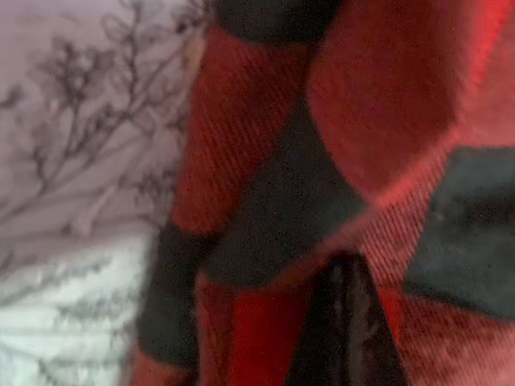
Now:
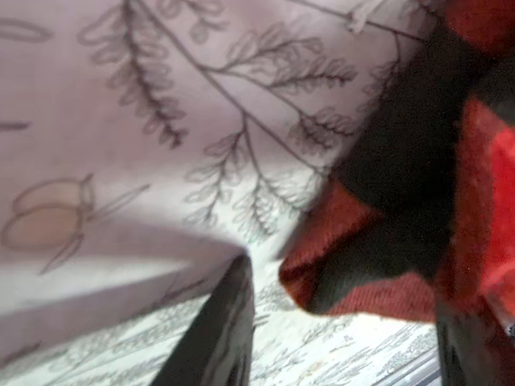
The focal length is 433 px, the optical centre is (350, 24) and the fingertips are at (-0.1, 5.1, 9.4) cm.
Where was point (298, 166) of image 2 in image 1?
[87, 337]
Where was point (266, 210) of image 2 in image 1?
[70, 377]
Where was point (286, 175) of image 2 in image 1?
[76, 347]
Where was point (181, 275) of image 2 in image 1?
out of view
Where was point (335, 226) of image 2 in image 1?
[148, 384]
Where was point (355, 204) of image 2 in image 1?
[152, 362]
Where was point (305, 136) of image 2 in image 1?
[79, 317]
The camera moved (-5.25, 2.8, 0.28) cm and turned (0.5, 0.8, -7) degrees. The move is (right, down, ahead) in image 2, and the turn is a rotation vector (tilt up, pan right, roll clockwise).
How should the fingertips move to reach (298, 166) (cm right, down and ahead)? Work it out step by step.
Match in image 1: (87, 337)
Lens distortion: small
With the camera's turn undone = (87, 337) rotated by (-0.5, -0.8, 7) degrees = (40, 310)
Disparity in x = 40 - 298 = -258 px
Pixels from centre = 40 - 350 = -310 px
Depth = (focal length * move right - pixels from centre * move ahead) / disparity = (433 * (-5.25) - (-310) * 0.28) / (-258) = (-2273.25 - (-86.8)) / (-258) = -2186.45 / (-258) = 8.5 cm
Right of the camera ≈ -1.0 cm
Down from the camera ≈ 2.6 cm
From the fingertips = (right, down, depth) - fingertips = (-1.0, 2.6, 8.5) - (-0.1, 5.1, 9.4) = (-0.9, -2.5, -0.9) cm
Between the fingers? no
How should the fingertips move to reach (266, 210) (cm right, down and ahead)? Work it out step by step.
Match in image 1: (70, 377)
Lens distortion: small
With the camera's turn undone = (70, 377) rotated by (-0.5, -0.8, 7) degrees = (17, 349)
Disparity in x = 17 - 266 = -249 px
Pixels from centre = 17 - 350 = -333 px
Depth = (focal length * move right - pixels from centre * move ahead) / disparity = (433 * (-5.25) - (-333) * 0.28) / (-249) = (-2273.25 - (-93.24)) / (-249) = -2180.01 / (-249) = 8.8 cm
Right of the camera ≈ -1.7 cm
Down from the camera ≈ 3.5 cm
From the fingertips = (right, down, depth) - fingertips = (-1.7, 3.5, 8.8) - (-0.1, 5.1, 9.4) = (-1.6, -1.6, -0.6) cm
Between the fingers? maybe
